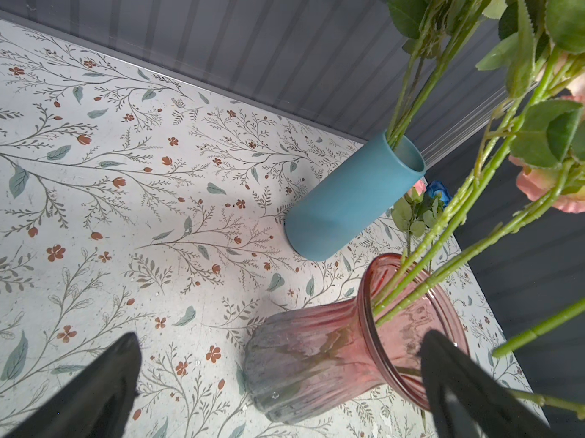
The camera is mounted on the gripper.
How far the fingers are from the blue vase seen at x=360, y=190?
a. 0.131m
b. 0.284m
Answer: b. 0.284m
Please tell me how far I should go up or down in the gripper's frame to center on the pink vase seen at x=320, y=356.
a. 0.148m up
b. 0.148m down
Answer: b. 0.148m down
Advance the TCP 0.04m along its approach direction: would it remain short of the pink vase seen at x=320, y=356?
a. Yes
b. No
Answer: a. Yes
Where is the pink vase seen at x=320, y=356 left-right relative to the gripper fingers, and how far?
a. 0.035m right
b. 0.035m left
Answer: a. 0.035m right
